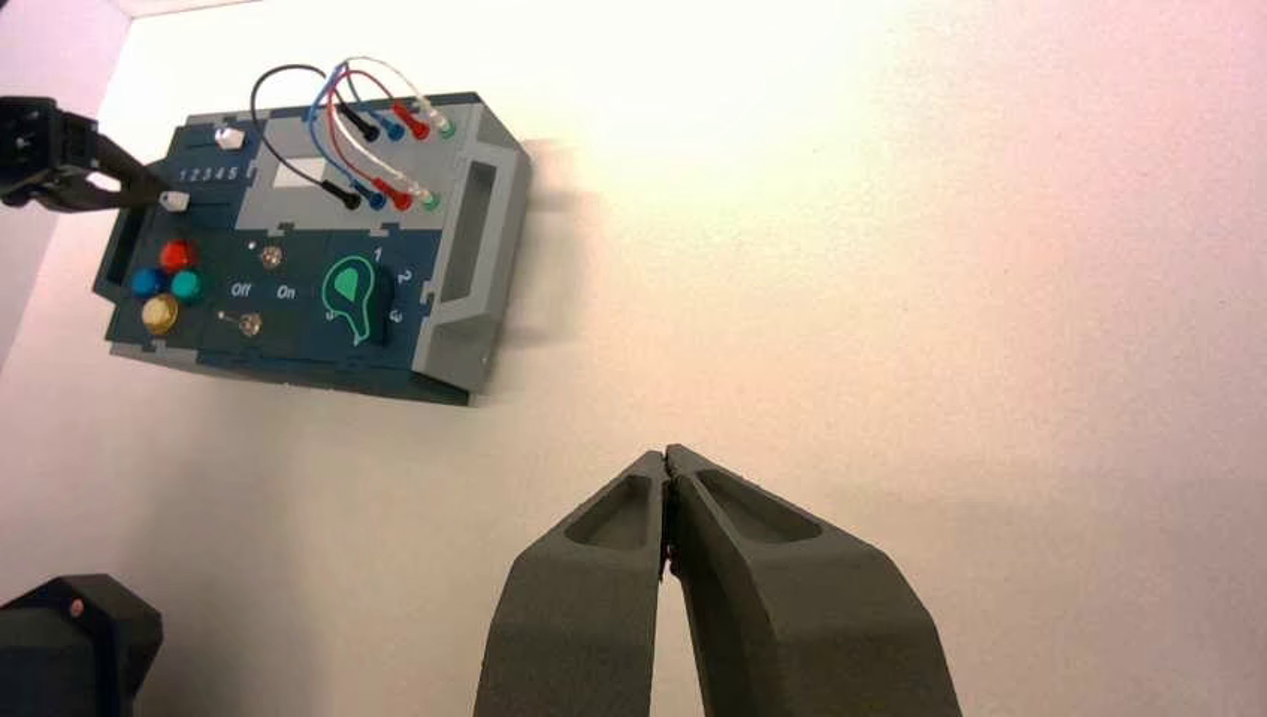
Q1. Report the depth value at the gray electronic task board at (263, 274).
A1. 477mm.

